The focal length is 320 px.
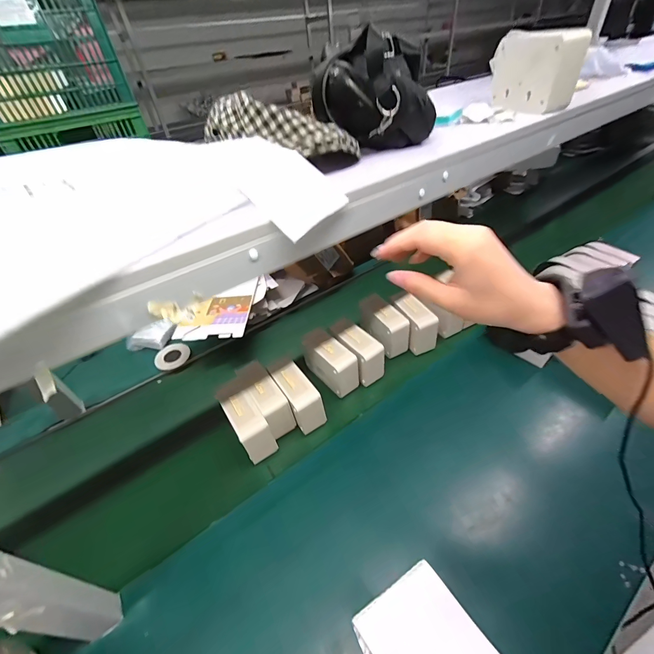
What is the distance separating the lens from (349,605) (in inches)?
20.69

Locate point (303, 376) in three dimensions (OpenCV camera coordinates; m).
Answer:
(-0.046, 0.099, 0.636)

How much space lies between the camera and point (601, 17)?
1063mm

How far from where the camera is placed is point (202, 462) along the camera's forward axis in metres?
0.749

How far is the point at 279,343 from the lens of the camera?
34.76 inches

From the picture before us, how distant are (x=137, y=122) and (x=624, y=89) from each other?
1.446 m

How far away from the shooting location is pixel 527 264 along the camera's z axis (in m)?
2.268

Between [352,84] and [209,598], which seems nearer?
[352,84]

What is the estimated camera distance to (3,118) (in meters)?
0.938

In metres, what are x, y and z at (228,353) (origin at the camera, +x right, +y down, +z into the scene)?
(-0.264, 0.072, 0.861)

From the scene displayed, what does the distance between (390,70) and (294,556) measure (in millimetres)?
729

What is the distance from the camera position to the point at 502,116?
54.0 centimetres

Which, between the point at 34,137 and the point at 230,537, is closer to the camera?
the point at 230,537

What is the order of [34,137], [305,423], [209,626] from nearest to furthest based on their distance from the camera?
[209,626] → [305,423] → [34,137]

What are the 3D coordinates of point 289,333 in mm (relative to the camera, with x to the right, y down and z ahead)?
(-104, 18, 892)

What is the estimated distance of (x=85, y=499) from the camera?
0.580m

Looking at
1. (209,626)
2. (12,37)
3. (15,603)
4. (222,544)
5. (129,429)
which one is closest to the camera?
(15,603)

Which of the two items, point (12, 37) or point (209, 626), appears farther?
point (12, 37)

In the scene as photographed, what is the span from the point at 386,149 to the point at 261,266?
11.20 inches

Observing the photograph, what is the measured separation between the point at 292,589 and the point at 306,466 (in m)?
0.187

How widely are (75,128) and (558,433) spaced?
1.576 metres

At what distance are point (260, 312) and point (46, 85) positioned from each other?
3.138ft

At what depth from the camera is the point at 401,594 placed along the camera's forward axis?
1.427ft
